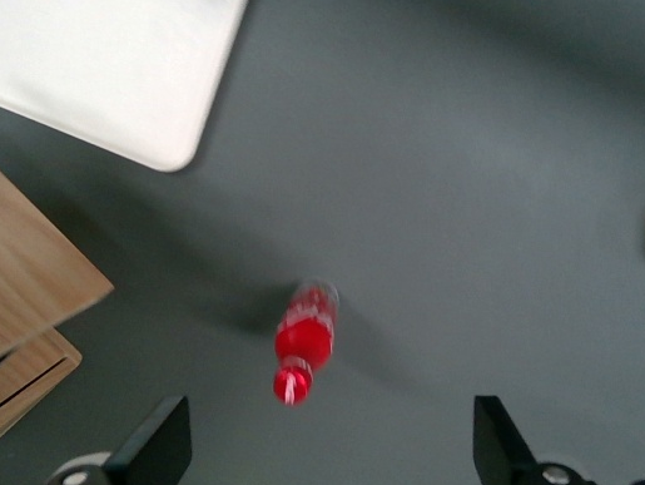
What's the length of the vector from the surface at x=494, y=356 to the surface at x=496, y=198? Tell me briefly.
Somewhere around 18.5cm.
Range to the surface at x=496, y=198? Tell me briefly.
Estimated at 50.6cm.
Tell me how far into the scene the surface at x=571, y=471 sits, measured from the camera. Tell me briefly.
9.1cm or so.
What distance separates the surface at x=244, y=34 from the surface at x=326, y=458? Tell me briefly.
About 49.4cm.
